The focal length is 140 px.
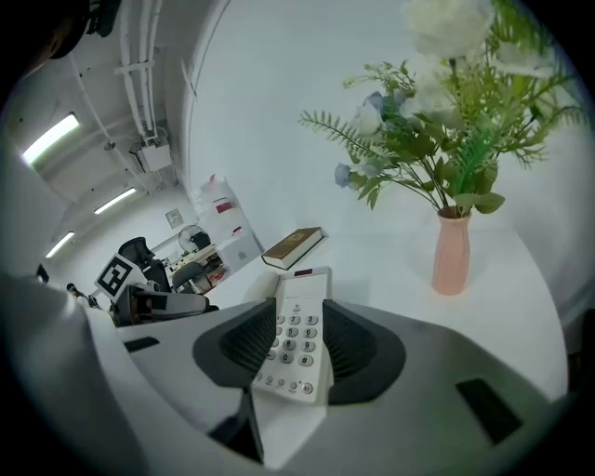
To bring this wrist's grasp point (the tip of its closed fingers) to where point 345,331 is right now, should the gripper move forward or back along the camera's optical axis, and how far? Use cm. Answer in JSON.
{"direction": "back", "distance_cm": 3.0}

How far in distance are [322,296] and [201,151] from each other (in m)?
1.67

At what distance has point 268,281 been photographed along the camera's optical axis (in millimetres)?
261

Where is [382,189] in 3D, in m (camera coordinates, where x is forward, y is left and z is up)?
(0.328, -0.223, 0.112)

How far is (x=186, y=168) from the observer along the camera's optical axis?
7.120 feet

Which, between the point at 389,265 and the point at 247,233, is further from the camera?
the point at 247,233

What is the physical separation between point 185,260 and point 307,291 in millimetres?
2472

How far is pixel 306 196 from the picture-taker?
20.83 inches

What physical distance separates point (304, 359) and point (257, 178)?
0.75m

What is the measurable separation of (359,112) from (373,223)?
13.69 inches

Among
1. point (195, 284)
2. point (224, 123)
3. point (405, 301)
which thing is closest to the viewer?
point (405, 301)

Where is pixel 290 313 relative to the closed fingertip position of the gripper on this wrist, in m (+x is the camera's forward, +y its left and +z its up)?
(0.102, 0.004, -0.080)

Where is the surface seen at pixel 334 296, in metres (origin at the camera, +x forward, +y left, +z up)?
(0.278, -0.078, -0.137)

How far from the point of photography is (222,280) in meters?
1.36

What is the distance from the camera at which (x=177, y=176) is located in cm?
364.4

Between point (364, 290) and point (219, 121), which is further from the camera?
point (219, 121)

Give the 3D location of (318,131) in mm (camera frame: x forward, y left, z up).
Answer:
(362, -62, 297)

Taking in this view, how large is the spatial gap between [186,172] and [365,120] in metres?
3.35

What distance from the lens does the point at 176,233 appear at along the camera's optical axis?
154.57 inches

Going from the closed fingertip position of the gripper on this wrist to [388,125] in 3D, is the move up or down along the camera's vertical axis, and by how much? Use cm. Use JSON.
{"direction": "up", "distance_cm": 15.2}

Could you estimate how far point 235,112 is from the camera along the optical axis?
1.790 ft

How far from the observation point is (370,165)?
0.13m

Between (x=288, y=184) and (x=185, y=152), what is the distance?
2.37 meters

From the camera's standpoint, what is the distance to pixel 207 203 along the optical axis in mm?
934

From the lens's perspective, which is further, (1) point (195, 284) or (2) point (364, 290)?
(1) point (195, 284)

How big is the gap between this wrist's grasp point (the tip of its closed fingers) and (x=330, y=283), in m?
0.14

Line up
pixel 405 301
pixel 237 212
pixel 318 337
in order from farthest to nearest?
1. pixel 237 212
2. pixel 405 301
3. pixel 318 337
